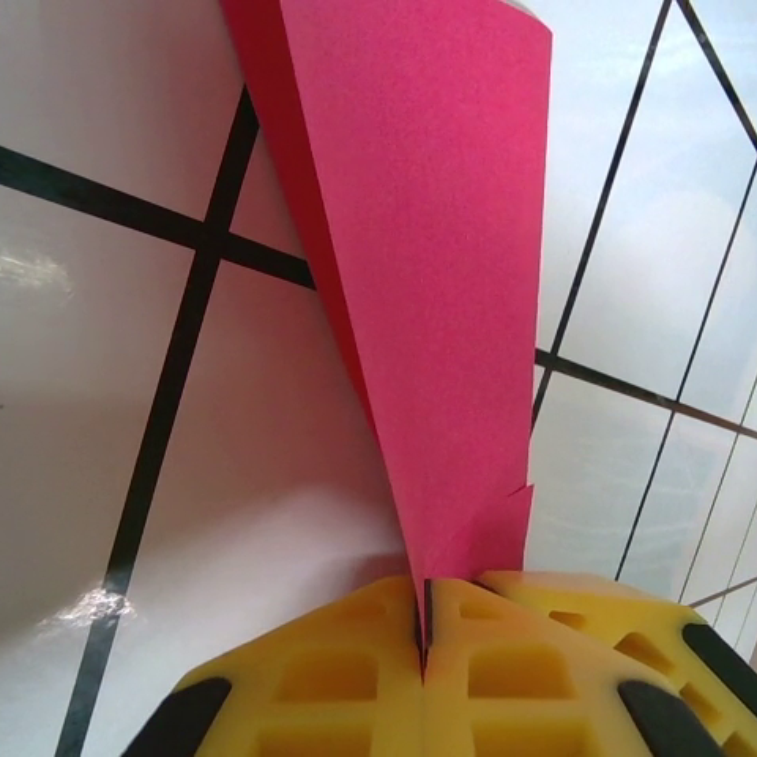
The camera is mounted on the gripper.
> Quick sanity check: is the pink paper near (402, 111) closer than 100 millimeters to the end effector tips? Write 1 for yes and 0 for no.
1
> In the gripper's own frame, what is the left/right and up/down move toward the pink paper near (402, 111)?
left: 4 millimeters / up: 67 millimeters
